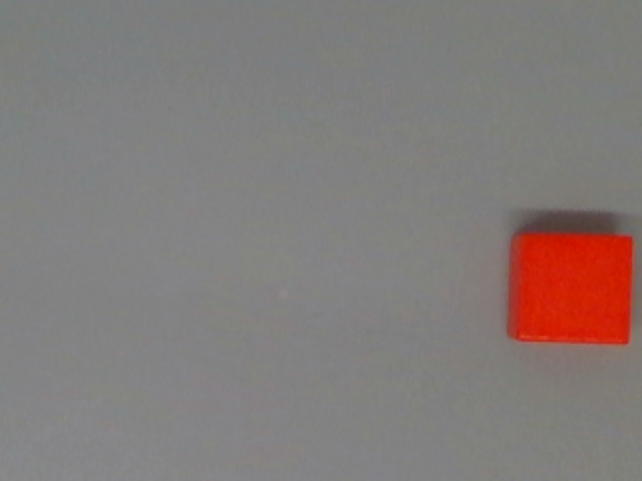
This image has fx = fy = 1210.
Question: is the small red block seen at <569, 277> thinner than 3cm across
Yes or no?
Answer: no

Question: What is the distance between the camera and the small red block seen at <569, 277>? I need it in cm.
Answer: 49.0cm

